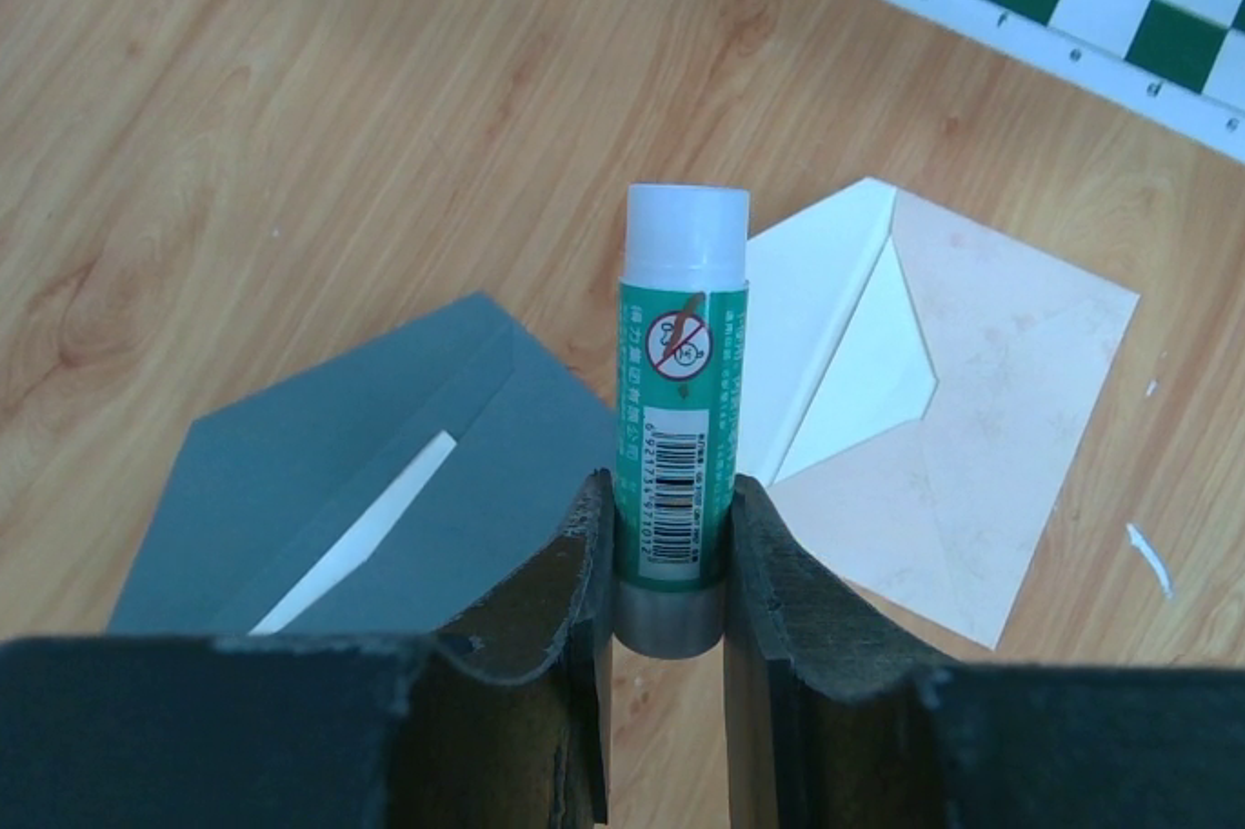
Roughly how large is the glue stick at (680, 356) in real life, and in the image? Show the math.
True size ≈ 7.2 cm
Endpoints: (667, 659), (688, 186)
Size in pixels = √((688 − 667)² + (659 − 186)²) = 473 px
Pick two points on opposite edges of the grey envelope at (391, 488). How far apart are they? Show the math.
True size ≈ 20.3 cm
Endpoints: (112, 617), (594, 396)
Size in pixels = √((594 − 112)² + (617 − 396)²) = 530 px
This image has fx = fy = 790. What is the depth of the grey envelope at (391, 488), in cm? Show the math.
Depth = focal length × true size ÷ size in pixels = 790 × 20.3 ÷ 530 = 30.3 cm
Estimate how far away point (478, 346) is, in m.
0.329
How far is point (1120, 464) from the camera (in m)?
0.323
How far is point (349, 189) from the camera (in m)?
0.342
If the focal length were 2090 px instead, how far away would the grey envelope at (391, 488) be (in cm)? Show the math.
Depth = focal length × true size ÷ size in pixels = 2090 × 20.3 ÷ 530 = 80.1 cm
